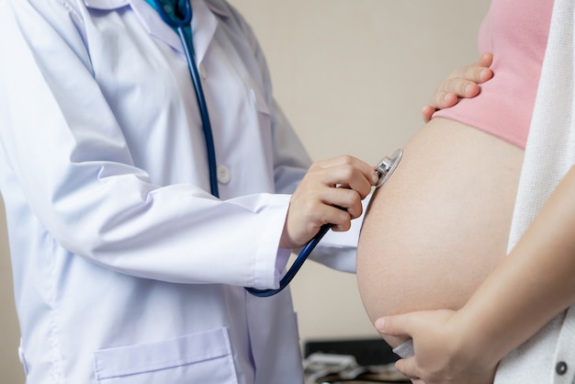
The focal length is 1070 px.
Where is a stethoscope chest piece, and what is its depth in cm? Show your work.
Position in the image: (388, 166)
Edges: (376, 186), (400, 149)
Size in pixels = sqrt((400 - 376)**2 + (186 - 149)**2) = 44 px
Real size ~ 4.5 cm
Depth = focal length * real size / size in pixels = 1070 * 4.5 / 44 = 109.4 cm
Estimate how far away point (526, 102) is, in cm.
98.2
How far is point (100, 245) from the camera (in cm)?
110.0
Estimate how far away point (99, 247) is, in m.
1.10
